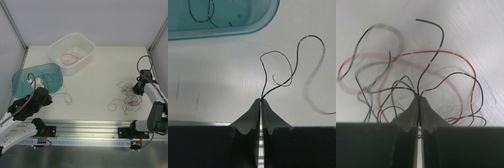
Between the point at (225, 116) and the point at (175, 57), how far is it? In centimeters, please. A rough figure will do. Number only.
16

Between the point at (230, 80) and the teal bin seen at (265, 19), how far is it? In centimeters, please. A rough figure will do. Number only.
15

Between the point at (281, 99) and the point at (325, 111), how far is it? In centimeters, please. A rough figure will do. Number only.
14

Between the point at (320, 15) and the point at (230, 43), how far is it? In centimeters, please. A rough figure will do. Number only.
25

which of the teal bin seen at (265, 19) and the point at (320, 15) does the camera see from farther away
point at (320, 15)

